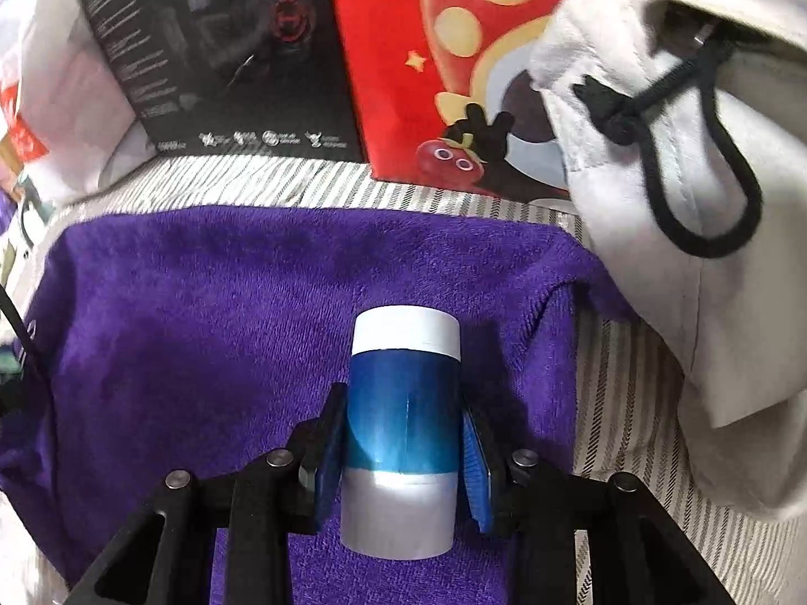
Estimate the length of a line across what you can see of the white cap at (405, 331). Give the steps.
Physical size: about 3.3 cm
Opposite edges: (355, 329), (459, 334)
Apparent size = sqrt((459 - 355)^2 + (334 - 329)^2) = 104 px
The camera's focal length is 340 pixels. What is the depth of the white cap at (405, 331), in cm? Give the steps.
Distance = focal length * physical size / apparent size = 340 * 3.3 / 104 = 10.8 cm
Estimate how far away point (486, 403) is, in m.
0.122
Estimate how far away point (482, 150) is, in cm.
13.8
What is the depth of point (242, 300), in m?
0.152
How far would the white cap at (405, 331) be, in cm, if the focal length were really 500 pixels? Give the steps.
Distance = focal length * physical size / apparent size = 500 * 3.3 / 104 = 15.9 cm
